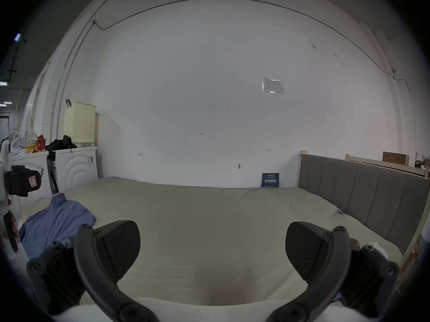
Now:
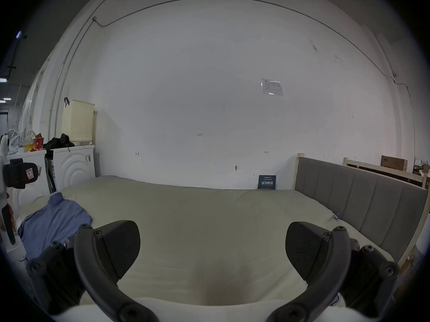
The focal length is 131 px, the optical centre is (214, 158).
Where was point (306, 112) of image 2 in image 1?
[307, 110]
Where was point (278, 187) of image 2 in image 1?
[282, 185]
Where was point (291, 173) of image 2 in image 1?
[294, 170]
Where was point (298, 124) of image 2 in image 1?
[300, 121]
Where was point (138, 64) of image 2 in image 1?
[139, 65]
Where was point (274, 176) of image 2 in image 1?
[277, 174]
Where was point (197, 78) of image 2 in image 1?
[198, 78]
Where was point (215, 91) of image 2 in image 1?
[217, 91]
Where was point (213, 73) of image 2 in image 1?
[214, 73]
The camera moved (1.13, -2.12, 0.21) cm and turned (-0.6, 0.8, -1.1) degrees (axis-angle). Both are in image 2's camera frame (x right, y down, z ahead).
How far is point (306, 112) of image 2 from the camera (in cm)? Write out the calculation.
In image 1: (307, 110)
Lens distortion: too large to triangulate
Depth ≈ 108.6 cm
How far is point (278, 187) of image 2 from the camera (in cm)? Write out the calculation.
In image 1: (282, 185)
Lens distortion: too large to triangulate
Depth ≈ 116.8 cm
